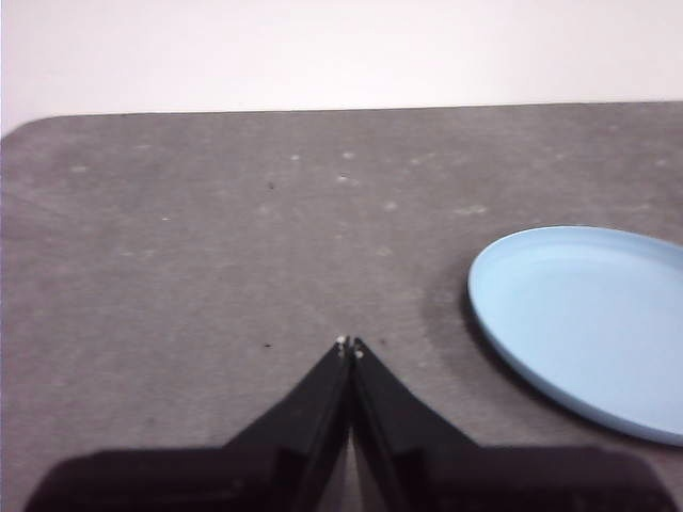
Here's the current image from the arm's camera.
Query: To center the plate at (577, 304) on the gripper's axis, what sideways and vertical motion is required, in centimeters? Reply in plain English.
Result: To line the gripper up with the plate at (577, 304) in its own frame, it should move 15.9 cm to the right and 7.8 cm down.
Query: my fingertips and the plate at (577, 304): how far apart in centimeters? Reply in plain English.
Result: The gap from the gripper tips to the plate is around 26.1 cm.
